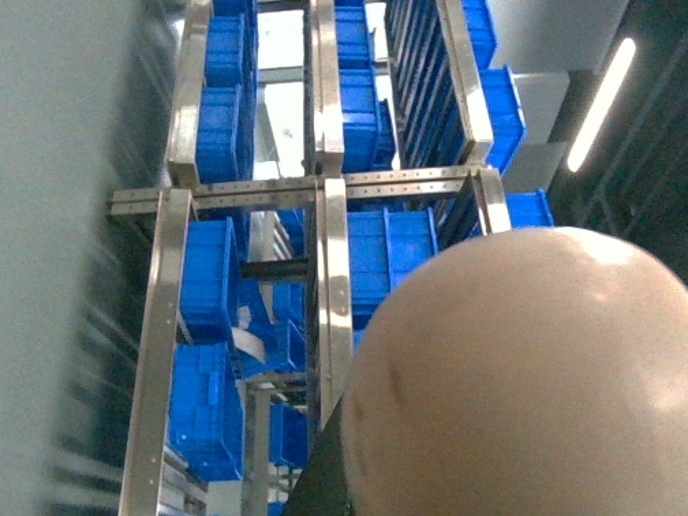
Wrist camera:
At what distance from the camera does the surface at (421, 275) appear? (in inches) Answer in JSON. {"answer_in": 3.2}
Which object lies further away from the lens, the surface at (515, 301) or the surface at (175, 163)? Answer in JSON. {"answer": "surface at (175, 163)"}
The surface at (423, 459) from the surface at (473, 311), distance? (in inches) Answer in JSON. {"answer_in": 0.8}
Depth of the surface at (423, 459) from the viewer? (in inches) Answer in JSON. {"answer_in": 2.6}
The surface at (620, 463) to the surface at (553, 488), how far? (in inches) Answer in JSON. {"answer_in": 0.3}
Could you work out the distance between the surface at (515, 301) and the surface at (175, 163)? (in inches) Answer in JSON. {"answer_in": 76.3}
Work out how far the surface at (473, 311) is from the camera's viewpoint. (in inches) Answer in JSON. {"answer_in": 2.8}
